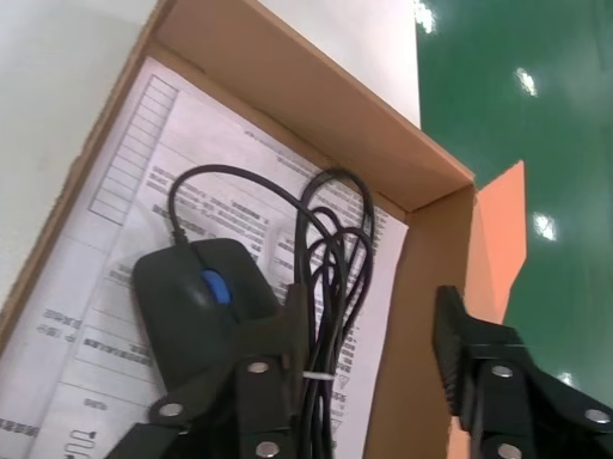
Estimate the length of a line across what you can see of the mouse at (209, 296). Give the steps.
Real size: about 5.3 cm
Edge pixels: (145, 329), (261, 271)
Apparent size = sqrt((261 - 145)^2 + (329 - 271)^2) = 130 px
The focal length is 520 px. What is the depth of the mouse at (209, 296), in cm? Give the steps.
Depth = focal length * real size / apparent size = 520 * 5.3 / 130 = 21.2 cm
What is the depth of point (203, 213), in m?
0.231
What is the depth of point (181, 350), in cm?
19.3
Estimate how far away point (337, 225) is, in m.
0.262
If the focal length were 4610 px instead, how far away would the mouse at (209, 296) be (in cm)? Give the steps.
Depth = focal length * real size / apparent size = 4610 * 5.3 / 130 = 187.9 cm
